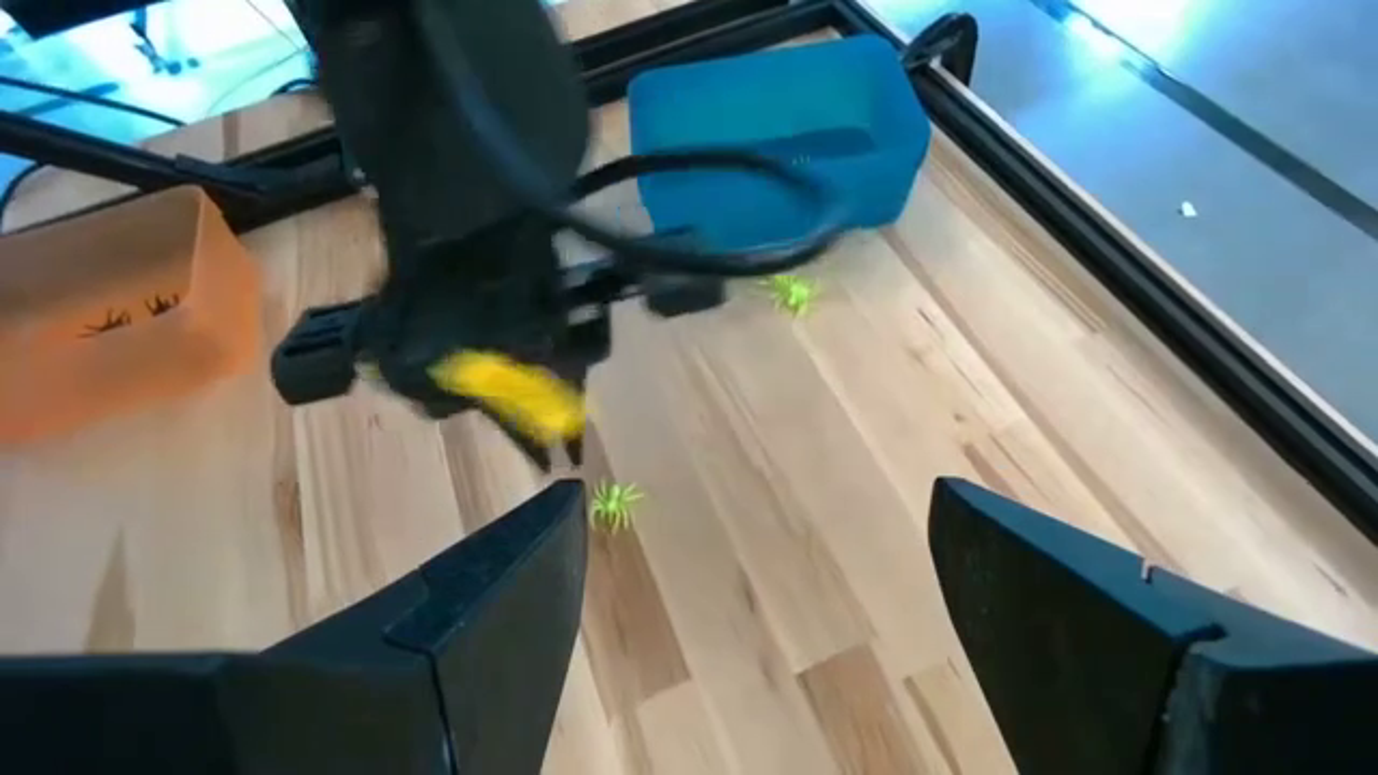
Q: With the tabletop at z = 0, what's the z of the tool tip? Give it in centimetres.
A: 24.6
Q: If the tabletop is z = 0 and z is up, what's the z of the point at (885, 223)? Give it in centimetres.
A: 0.0
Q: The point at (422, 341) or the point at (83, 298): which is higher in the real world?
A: point at (422, 341)
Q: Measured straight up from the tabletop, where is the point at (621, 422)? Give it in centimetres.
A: 0.0
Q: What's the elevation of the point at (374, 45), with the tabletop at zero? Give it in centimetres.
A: 26.4
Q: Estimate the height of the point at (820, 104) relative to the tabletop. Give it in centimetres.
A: 2.0
